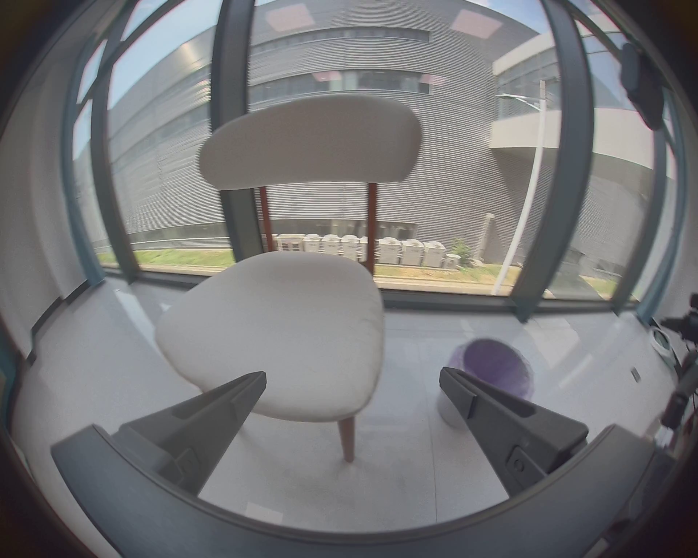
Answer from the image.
Point <516, 315> lies at roughly 78.3 centimeters from the camera.
As for point <513, 243> and point <452, 360>, the farther away is point <513, 243>.
Point <195, 204> is at a depth of 75.1 centimeters.
The estimated distance from point <195, 204> to point <392, 109> is 101.8 centimeters.
The image puts point <237, 151> at a depth of 29.0 centimeters.
The image puts point <276, 421> at a depth of 47.3 centimeters.
